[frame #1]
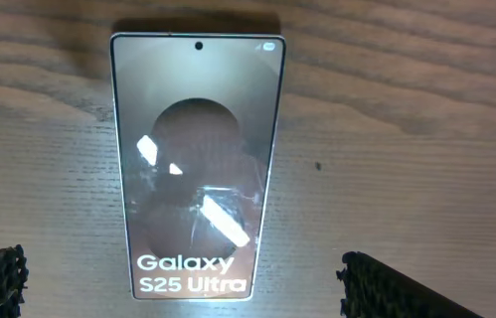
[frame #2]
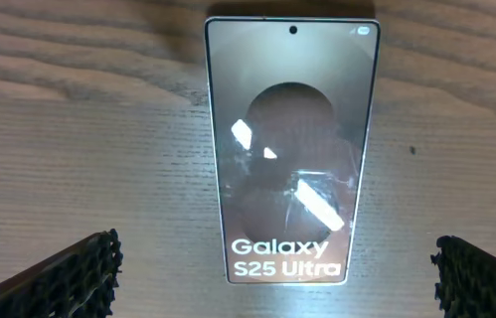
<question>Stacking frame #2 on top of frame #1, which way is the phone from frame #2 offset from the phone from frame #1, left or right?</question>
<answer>right</answer>
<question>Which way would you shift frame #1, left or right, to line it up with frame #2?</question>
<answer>right</answer>
